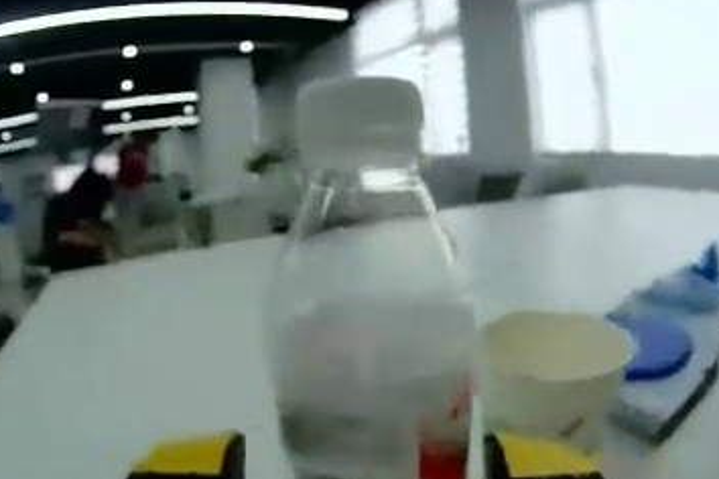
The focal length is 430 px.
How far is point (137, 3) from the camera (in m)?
3.194
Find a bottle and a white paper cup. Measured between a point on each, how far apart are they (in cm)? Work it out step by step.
Bottle: at (368, 305), depth ≈ 8.9 cm
White paper cup: at (553, 366), depth ≈ 17.4 cm
Gap in the image plane ≈ 9.3 cm
Depth gap = 17.4 - 8.9 = 8.5 cm
Total distance = √(gap in the image plane² + depth gap²) = √(9.3² + 8.5²) = 12.6 cm
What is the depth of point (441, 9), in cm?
331.9
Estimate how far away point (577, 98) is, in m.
2.497
